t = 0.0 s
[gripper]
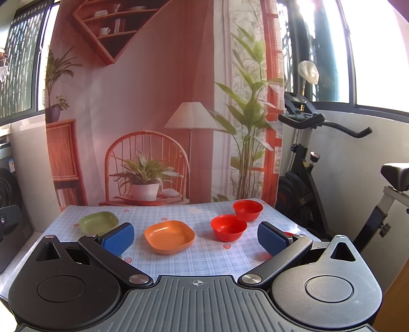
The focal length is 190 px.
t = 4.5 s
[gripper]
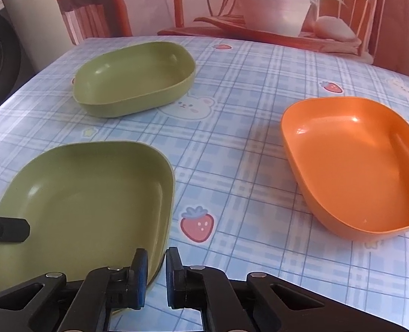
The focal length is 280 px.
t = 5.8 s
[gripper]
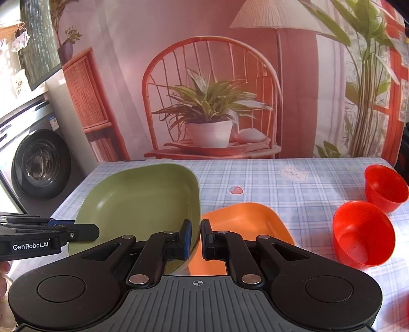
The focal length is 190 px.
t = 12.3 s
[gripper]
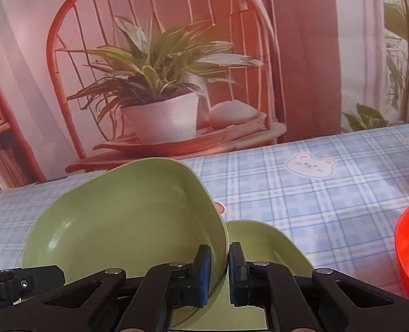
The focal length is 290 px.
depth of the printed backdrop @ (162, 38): 45 centimeters
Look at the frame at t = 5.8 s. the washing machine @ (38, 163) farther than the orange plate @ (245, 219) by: 77 centimeters
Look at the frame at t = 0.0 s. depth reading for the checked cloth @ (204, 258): 52 centimeters
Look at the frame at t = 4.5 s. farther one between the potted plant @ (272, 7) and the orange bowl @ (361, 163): the potted plant
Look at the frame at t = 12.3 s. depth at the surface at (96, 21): 43 centimeters
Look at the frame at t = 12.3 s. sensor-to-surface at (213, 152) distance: 57 centimeters
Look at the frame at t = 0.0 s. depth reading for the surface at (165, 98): 80 centimeters
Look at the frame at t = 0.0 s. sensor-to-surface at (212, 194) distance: 100 centimeters
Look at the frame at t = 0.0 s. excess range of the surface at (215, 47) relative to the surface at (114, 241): 65 centimeters
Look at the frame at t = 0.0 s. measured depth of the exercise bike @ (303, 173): 94 centimeters
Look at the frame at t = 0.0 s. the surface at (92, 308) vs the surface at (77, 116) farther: the surface at (77, 116)
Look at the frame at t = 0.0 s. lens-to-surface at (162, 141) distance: 87 centimeters
